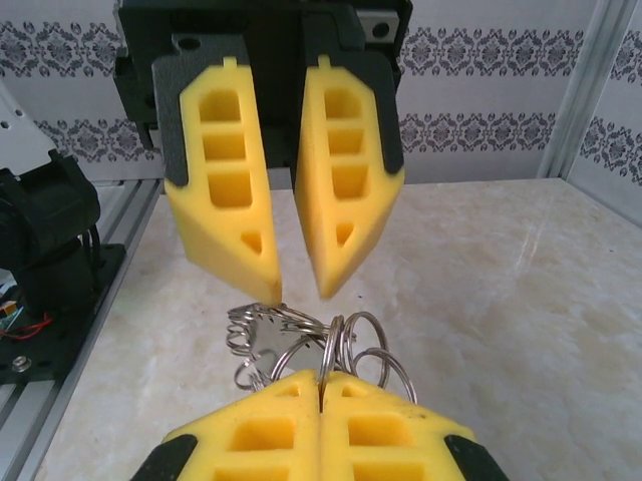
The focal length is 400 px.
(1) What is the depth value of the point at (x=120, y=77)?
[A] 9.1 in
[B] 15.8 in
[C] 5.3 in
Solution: C
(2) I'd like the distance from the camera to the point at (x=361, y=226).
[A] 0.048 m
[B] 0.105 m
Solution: B
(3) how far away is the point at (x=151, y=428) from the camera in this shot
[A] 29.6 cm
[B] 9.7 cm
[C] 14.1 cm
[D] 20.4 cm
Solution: A
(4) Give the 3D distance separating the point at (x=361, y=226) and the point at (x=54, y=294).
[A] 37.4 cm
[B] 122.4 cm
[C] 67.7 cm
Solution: A
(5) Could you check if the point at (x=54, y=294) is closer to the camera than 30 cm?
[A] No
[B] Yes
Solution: A
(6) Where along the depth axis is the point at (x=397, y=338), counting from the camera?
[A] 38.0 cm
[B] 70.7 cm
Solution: A
